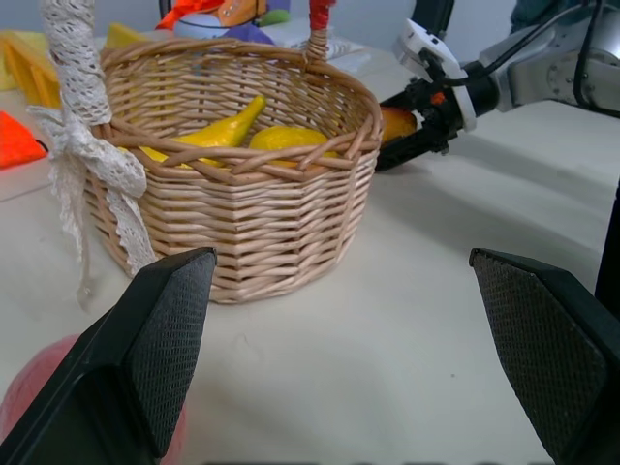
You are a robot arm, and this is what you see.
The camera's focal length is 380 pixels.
Of the spot at column 526, row 259 and the peach at column 28, row 384, nearest the camera position is the spot at column 526, row 259.
Of the spot at column 509, row 72 and the spot at column 342, row 198, nearest the camera position is the spot at column 342, row 198.
Of the spot at column 358, row 46 and the spot at column 88, row 64, nearest the camera position is the spot at column 88, row 64.
Measured point to point, the peach at column 28, row 384 and the spot at column 526, row 259 are 6.0 inches apart.
The image puts the spot at column 317, row 323 at a depth of 8.9 inches.
As the crow flies, the spot at column 317, row 323 to the spot at column 90, row 203 is 5.6 inches.
